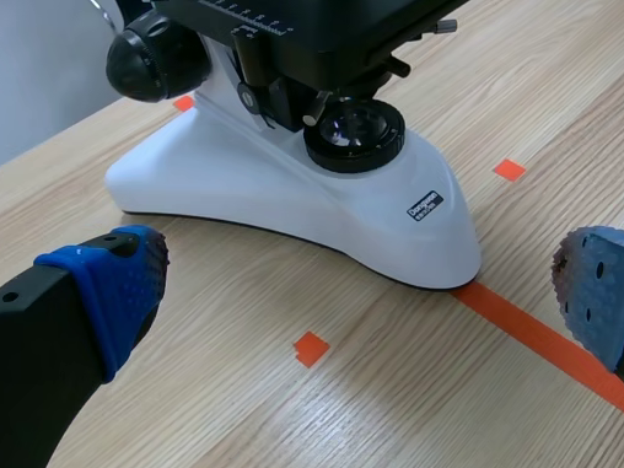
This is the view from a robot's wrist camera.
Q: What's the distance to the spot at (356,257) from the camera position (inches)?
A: Its depth is about 12.5 inches.
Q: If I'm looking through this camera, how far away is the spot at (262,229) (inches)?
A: It's roughly 15.0 inches from the lens.
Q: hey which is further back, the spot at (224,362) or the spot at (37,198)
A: The spot at (37,198) is the more distant one.
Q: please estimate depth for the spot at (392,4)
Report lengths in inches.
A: Roughly 7.7 inches.
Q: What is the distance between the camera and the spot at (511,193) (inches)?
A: The camera is 14.4 inches from the spot at (511,193).
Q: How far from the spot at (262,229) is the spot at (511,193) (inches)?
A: Approximately 7.6 inches.
